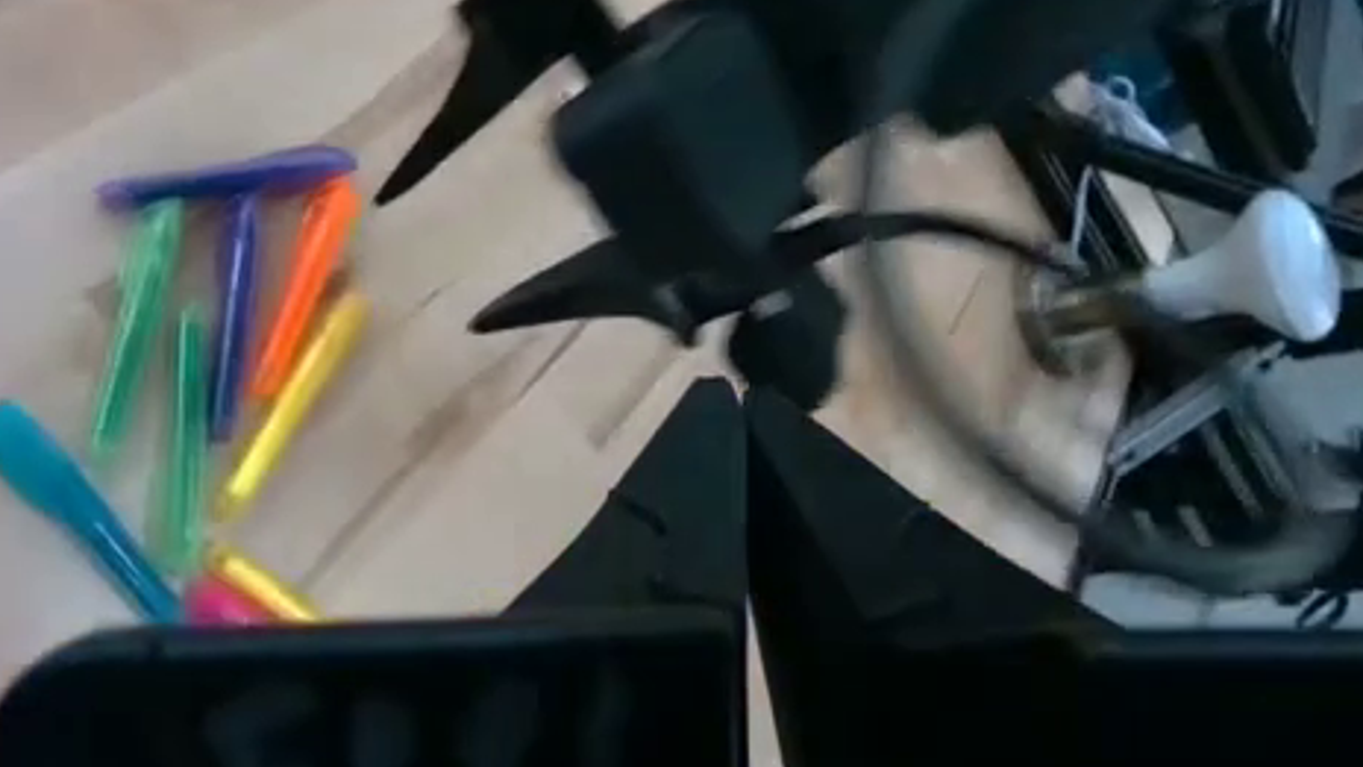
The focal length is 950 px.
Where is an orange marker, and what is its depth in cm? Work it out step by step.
Position in the image: (333, 210)
Edges: (253, 395), (346, 179)
Span in the image = √((346 - 253)² + (395 - 179)²) = 235 px
Physical span ≈ 8.7 cm
Depth = focal length × physical span / span in the image = 950 × 8.7 / 235 = 35.2 cm
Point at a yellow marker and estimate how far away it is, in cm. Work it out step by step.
Position in the image: (339, 330)
Edges: (219, 517), (361, 297)
Span in the image = √((361 - 219)² + (517 - 297)²) = 262 px
Physical span ≈ 8.9 cm
Depth = focal length × physical span / span in the image = 950 × 8.9 / 262 = 32.3 cm
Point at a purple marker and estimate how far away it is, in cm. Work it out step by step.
Position in the image: (292, 168)
Edges: (102, 203), (354, 158)
Span in the image = √((354 - 102)² + (203 - 158)²) = 256 px
Physical span ≈ 8.7 cm
Depth = focal length × physical span / span in the image = 950 × 8.7 / 256 = 32.3 cm
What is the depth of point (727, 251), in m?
0.21
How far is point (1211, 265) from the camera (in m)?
0.59
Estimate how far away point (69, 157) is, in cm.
30.8
